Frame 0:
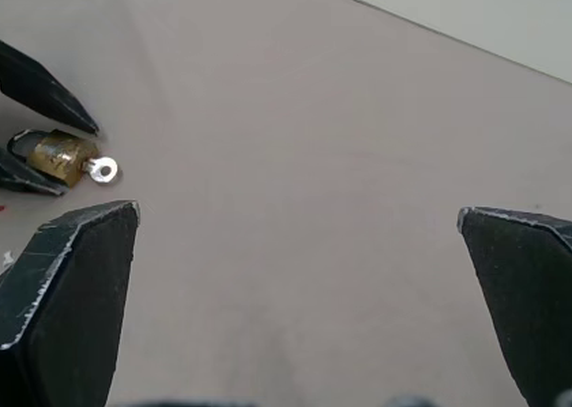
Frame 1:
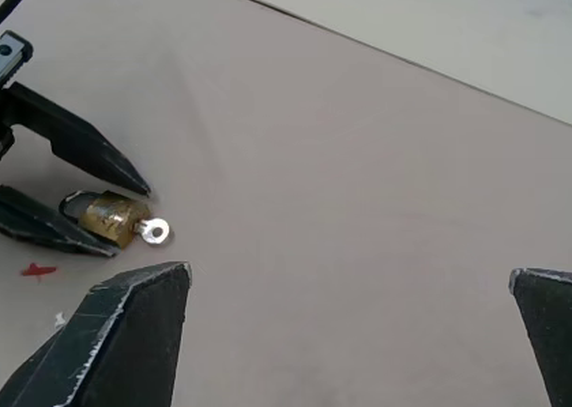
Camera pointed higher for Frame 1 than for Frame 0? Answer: Yes.
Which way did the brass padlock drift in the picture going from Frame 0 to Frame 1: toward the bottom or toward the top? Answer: Toward the bottom.
